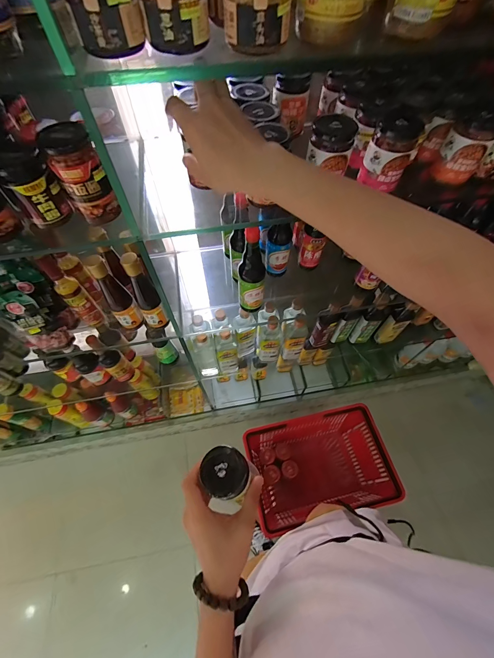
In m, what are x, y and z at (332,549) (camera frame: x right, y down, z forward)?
(0.125, 0.321, 0.416)

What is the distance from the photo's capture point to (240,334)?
2.966 feet

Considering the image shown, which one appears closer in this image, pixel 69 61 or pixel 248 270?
pixel 69 61

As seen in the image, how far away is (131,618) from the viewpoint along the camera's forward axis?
50.50 inches

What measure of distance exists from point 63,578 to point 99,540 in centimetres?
19.0

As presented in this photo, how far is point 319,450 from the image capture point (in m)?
1.185

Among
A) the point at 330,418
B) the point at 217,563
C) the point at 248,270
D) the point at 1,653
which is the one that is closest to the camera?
the point at 217,563

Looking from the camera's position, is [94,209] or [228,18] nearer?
[228,18]

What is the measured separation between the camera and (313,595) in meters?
0.337

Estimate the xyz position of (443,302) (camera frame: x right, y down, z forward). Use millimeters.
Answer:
(186, -25, 271)

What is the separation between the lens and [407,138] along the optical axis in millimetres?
417

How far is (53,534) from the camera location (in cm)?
139.9

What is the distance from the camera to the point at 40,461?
1.543 meters

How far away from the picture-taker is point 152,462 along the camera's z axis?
160.8 cm

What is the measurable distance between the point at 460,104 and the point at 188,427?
164.9cm

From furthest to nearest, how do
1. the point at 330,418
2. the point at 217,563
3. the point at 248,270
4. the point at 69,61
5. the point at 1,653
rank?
the point at 1,653, the point at 330,418, the point at 248,270, the point at 217,563, the point at 69,61

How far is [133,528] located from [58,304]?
133.9 cm

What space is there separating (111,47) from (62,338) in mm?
577

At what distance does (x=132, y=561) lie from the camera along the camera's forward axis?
1.382 metres

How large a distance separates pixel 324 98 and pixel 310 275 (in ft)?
1.540

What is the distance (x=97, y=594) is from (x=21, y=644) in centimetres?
34.3

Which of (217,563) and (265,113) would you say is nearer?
(217,563)

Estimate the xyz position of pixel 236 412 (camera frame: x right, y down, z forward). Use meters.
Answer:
(-0.052, 0.418, 1.439)
